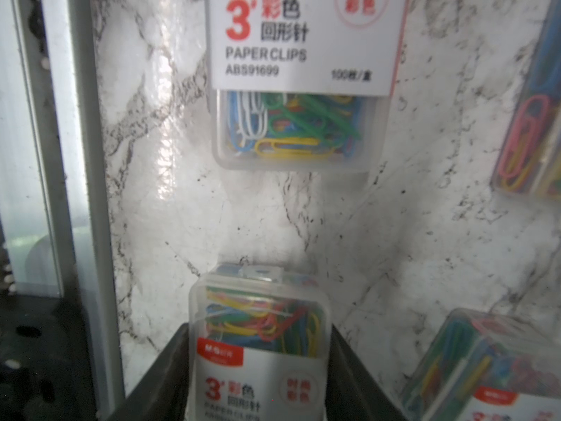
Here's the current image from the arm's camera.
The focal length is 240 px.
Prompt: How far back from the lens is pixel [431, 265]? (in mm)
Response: Pixel [431, 265] appears at a camera distance of 121 mm.

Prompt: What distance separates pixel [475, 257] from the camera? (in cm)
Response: The camera sees pixel [475, 257] at a depth of 12.2 cm.

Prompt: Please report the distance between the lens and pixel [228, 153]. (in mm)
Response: Pixel [228, 153] sits 76 mm from the camera.

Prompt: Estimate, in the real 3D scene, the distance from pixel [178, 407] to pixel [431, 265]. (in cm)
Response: The Euclidean distance from pixel [178, 407] to pixel [431, 265] measures 12.1 cm.

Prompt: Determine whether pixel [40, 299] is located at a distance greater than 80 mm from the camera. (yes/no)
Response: yes

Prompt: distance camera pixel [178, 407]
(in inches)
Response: The camera is separated from pixel [178, 407] by 3.1 in.

